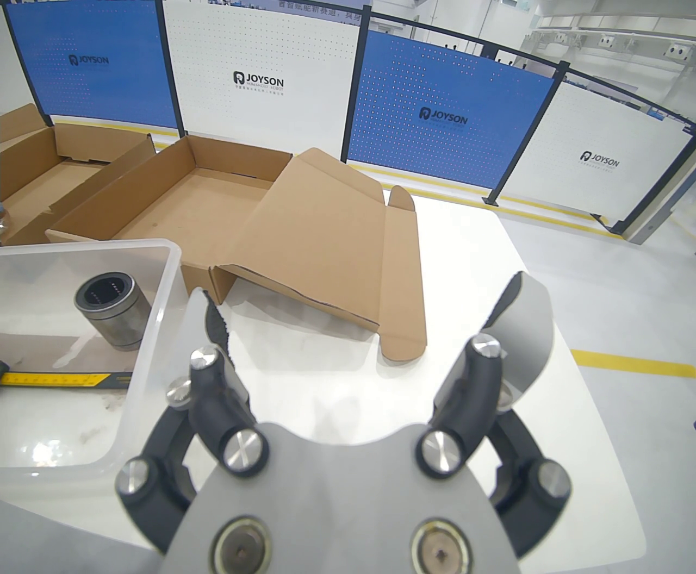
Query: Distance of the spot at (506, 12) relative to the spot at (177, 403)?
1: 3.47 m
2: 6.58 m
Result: 1
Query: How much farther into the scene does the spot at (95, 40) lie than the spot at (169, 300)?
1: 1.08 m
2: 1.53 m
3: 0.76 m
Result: 2
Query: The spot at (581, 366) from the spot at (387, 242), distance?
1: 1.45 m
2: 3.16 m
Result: 1
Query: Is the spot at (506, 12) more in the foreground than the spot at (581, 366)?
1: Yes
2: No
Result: 2
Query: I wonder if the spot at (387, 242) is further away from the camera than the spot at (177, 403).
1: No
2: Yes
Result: 2
